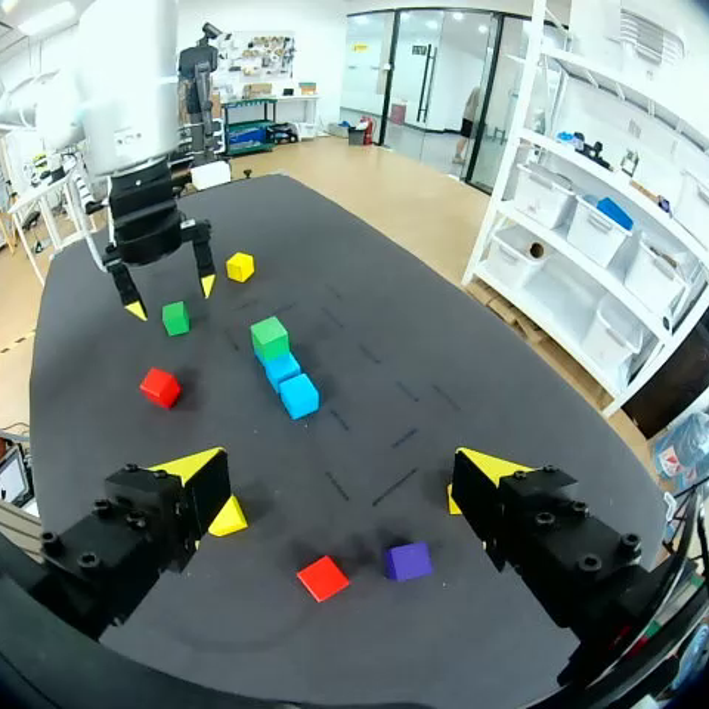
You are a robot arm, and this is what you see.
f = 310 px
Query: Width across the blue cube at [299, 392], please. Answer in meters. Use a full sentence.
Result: Edge to edge, the blue cube at [299, 392] spans 0.035 metres.
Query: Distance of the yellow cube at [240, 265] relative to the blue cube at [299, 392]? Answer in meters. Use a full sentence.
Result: The distance from the blue cube at [299, 392] to the yellow cube at [240, 265] is 0.240 metres.
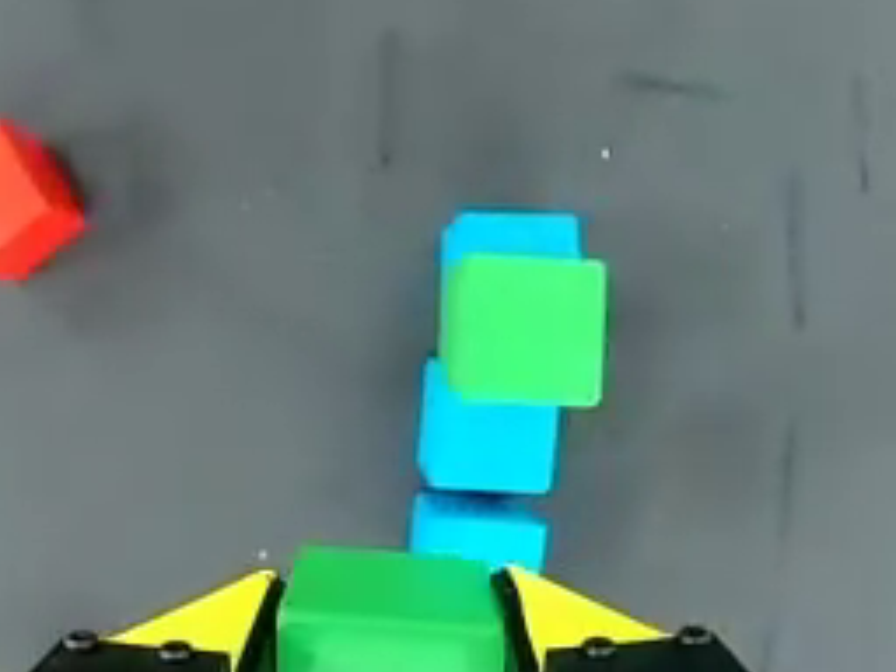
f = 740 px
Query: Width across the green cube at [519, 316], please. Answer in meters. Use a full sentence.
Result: Edge to edge, the green cube at [519, 316] spans 0.033 metres.
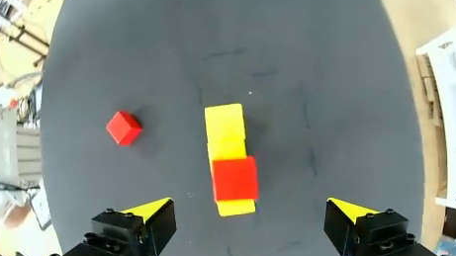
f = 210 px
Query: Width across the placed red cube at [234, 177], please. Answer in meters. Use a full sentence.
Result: Edge to edge, the placed red cube at [234, 177] spans 0.034 metres.
